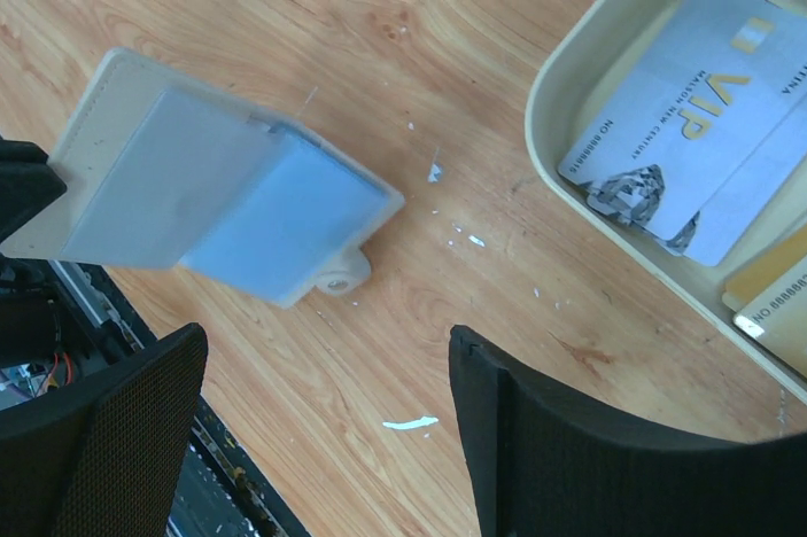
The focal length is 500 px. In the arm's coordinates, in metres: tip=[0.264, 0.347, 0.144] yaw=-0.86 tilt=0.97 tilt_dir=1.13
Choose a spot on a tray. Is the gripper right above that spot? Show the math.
Tray: pixel (553, 103)
Where the gripper would land: (456, 308)
Error right in the image: about 0.051 m
Error up in the image: about 0.088 m
Image right, in the arm's axes = (cos(yaw), sin(yaw)) = (cos(-0.86), sin(-0.86)) = (0.652, -0.758)
Image up, in the arm's axes = (-sin(yaw), cos(yaw)) = (0.758, 0.652)
Move = error right * image right + error up * image up = 0.051 * (0.652, -0.758) + 0.088 * (0.758, 0.652) = (0.100, 0.019) m
Goal = tip + move = (0.264, 0.347) + (0.100, 0.019) = (0.364, 0.366) m
Distance to move = sqrt(0.100^2 + 0.019^2) = 0.102 m
Lined up (within 0.02 m)? 0.102 >= 0.02, so no
